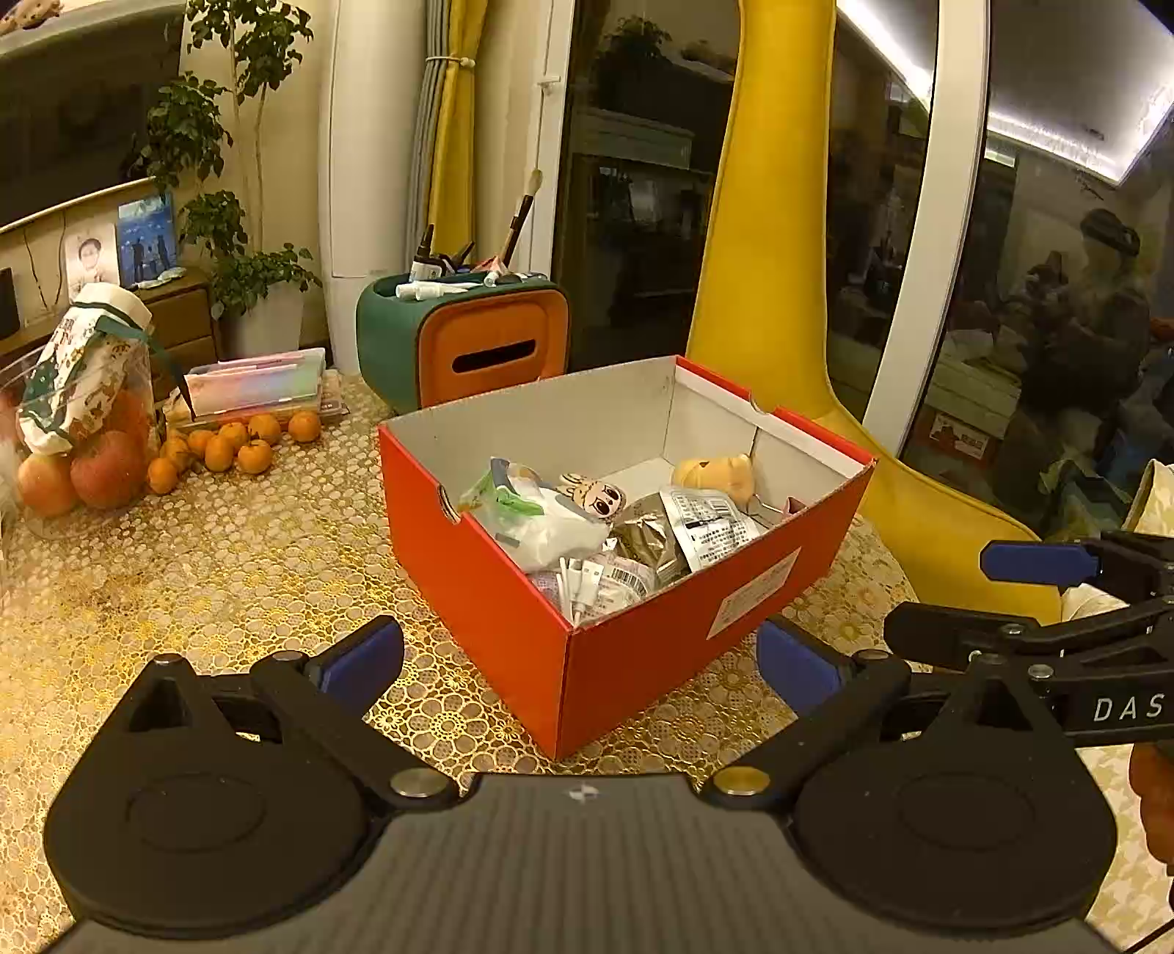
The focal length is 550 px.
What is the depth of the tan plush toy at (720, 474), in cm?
45.0
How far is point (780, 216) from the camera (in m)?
0.514
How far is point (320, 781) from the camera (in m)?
0.055
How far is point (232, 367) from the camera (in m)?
0.538
